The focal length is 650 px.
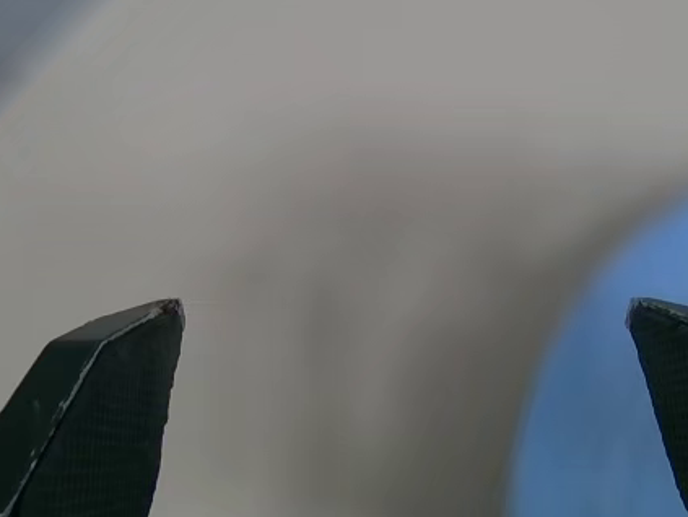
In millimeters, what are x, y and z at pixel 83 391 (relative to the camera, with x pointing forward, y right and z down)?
(68, -28, 14)

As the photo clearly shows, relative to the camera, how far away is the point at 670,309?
9.1 cm

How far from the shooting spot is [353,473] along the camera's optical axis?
5.52 inches

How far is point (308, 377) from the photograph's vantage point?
15.6cm

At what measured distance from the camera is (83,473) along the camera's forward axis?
6.7 centimetres

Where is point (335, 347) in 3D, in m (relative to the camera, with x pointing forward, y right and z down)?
(0.161, -0.002, 0.022)

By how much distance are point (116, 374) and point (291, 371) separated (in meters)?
0.083

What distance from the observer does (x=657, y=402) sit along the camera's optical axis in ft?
0.303

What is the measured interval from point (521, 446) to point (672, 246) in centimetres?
6.5

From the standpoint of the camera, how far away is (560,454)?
0.410ft

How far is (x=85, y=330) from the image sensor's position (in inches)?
3.23

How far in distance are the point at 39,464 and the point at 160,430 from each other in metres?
0.031

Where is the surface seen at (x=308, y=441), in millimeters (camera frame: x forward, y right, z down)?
(146, -8, 42)

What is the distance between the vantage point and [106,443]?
7.3 centimetres

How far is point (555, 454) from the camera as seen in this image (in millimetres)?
125

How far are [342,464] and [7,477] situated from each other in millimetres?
92

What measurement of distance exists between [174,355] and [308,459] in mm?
56
